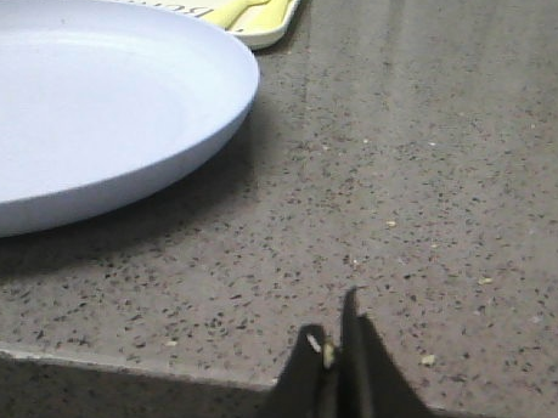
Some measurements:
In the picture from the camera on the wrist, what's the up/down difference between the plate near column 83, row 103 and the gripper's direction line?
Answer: Estimate: 11 mm up.
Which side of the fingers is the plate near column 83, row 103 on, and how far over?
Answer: 129 mm to the left, more or less.
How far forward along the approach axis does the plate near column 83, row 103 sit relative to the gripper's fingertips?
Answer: The plate near column 83, row 103: 207 mm.
